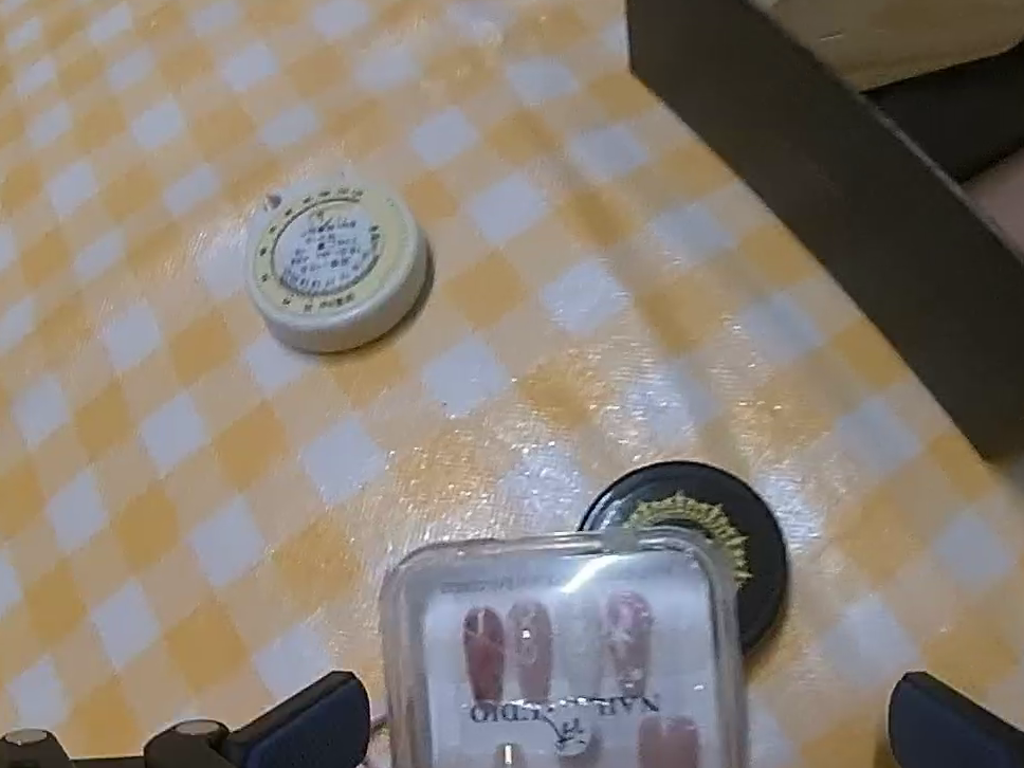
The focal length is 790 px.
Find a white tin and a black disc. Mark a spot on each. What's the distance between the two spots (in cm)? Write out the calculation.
White tin: pixel (337, 269), depth ≈ 19.7 cm
Black disc: pixel (763, 565), depth ≈ 17.3 cm
Offset across the image ≈ 13.3 cm
Depth offset = 19.7 - 17.3 = 2.4 cm
Straight-line distance = √(offset across the image² + depth offset²) = √(13.3² + 2.4²) = 13.5 cm
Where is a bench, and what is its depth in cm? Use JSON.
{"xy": [103, 41], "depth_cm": 23.0}
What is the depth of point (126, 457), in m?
0.20
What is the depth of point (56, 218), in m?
0.21
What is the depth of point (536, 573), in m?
0.17
